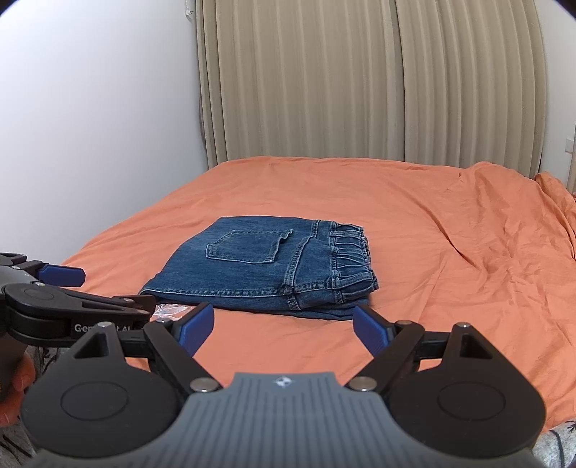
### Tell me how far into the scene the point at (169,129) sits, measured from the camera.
That's 138.9 cm.

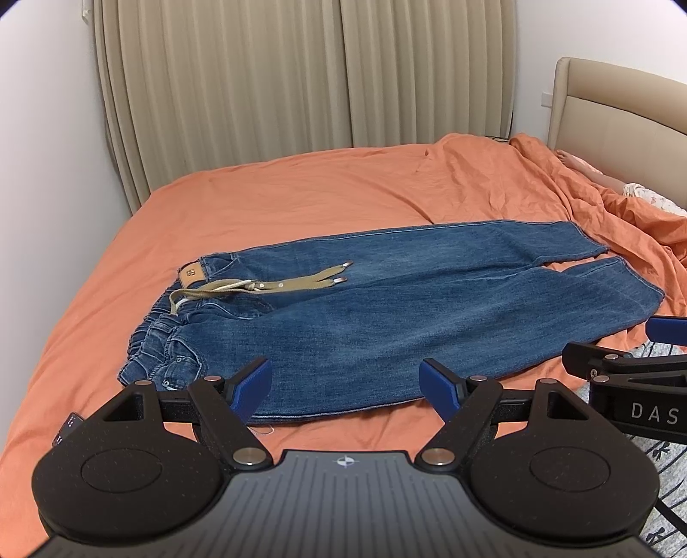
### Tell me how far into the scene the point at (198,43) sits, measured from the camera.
That's 114.0 cm.

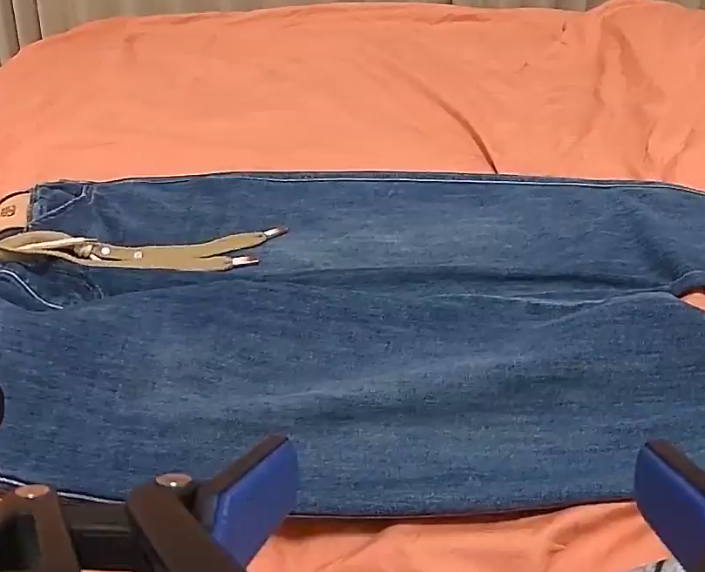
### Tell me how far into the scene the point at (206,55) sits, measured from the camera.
That's 95.5 cm.

